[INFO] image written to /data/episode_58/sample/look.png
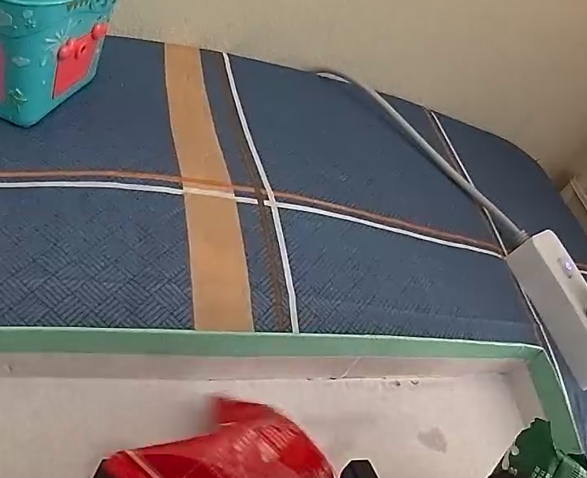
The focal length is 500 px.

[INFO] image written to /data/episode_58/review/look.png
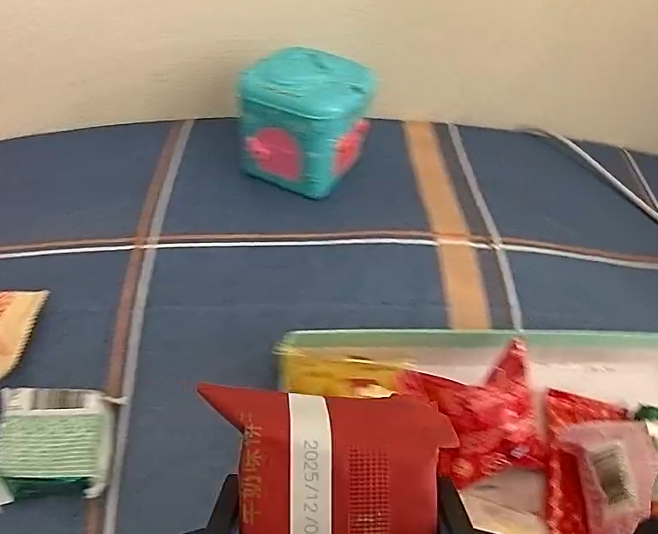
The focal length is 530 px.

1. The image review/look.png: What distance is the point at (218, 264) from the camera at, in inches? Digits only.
13.1
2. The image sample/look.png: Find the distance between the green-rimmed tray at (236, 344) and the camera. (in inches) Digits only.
6.7
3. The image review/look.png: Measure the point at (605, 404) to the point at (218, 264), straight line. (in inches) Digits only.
10.1
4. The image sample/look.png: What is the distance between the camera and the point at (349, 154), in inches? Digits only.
12.8
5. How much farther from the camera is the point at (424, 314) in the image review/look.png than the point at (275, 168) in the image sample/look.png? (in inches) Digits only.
1.6
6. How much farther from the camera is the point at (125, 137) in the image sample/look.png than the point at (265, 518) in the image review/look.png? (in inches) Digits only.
6.0
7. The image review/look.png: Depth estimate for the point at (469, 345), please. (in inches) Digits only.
11.3
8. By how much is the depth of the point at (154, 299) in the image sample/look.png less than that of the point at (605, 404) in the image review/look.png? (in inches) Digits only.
3.5
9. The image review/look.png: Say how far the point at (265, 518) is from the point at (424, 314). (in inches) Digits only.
9.3
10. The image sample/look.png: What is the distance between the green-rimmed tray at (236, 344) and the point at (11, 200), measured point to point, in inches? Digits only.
4.6
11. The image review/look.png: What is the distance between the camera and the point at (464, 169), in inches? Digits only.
16.6
